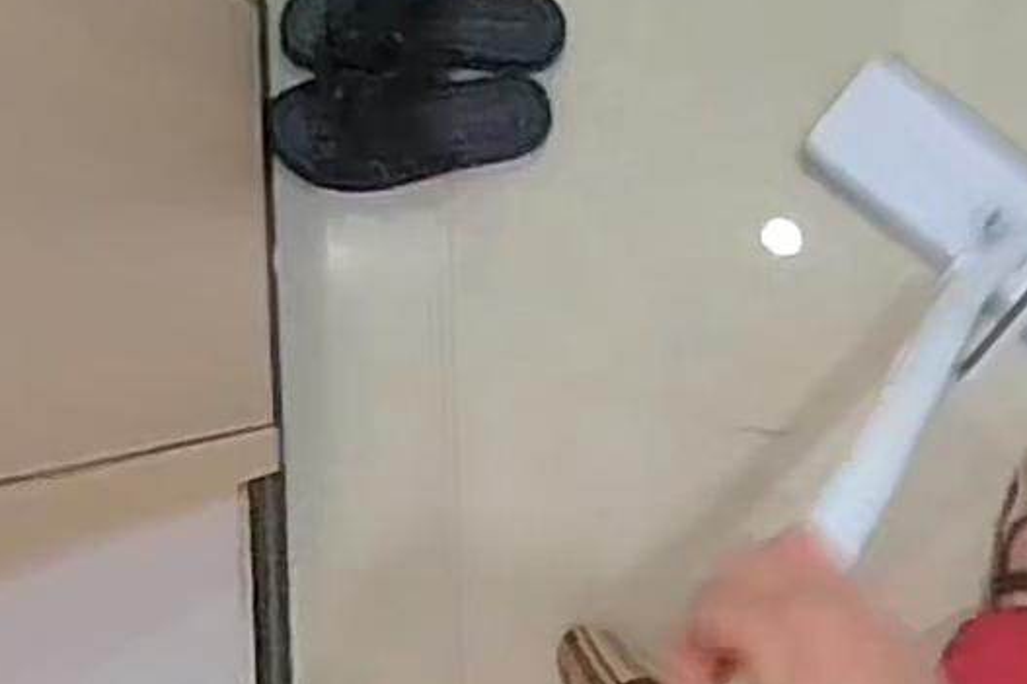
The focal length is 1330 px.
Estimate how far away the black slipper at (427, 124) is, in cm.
119.1
